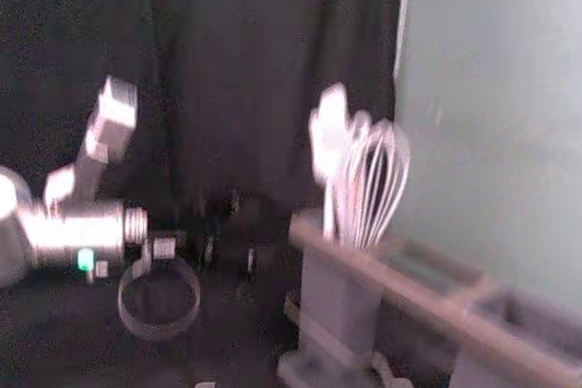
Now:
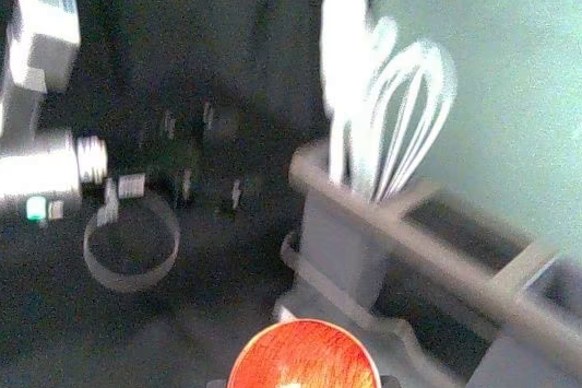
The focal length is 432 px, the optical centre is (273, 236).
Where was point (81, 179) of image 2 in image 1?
[125, 237]
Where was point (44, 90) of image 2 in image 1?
[106, 160]
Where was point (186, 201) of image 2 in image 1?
[207, 262]
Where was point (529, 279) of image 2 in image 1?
[479, 300]
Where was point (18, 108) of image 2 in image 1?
[85, 175]
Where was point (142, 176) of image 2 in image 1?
[173, 240]
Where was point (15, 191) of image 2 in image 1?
[72, 243]
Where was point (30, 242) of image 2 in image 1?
[77, 299]
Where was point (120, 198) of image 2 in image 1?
[154, 258]
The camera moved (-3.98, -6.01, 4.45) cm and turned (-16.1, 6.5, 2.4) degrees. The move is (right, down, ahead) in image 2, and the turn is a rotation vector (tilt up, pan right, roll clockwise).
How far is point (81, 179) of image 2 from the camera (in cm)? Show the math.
In image 1: (125, 237)
Lens distortion: small
Corrected for the turn = (125, 237) rotated by (16.1, -6.5, -2.4) degrees = (58, 117)
Disparity in y = 117 - 179 = -62 px
Pixels from centre = 117 - 236 = -119 px
Depth = (focal length * move down - pixels from centre * move ahead) / disparity = (432 * (-6.01) - (-119) * 4.45) / (-62) = (-2596.32 - (-529.55)) / (-62) = -2066.77 / (-62) = 33.3 cm
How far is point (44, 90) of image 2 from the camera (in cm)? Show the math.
In image 1: (106, 160)
Lens distortion: small
Corrected for the turn = (106, 160) rotated by (16.1, -6.5, -2.4) degrees = (20, 26)
Disparity in y = 26 - 90 = -64 px
Pixels from centre = 26 - 236 = -210 px
Depth = (focal length * move down - pixels from centre * move ahead) / disparity = (432 * (-6.01) - (-210) * 4.45) / (-64) = (-2596.32 - (-934.5)) / (-64) = -1661.82 / (-64) = 26.0 cm
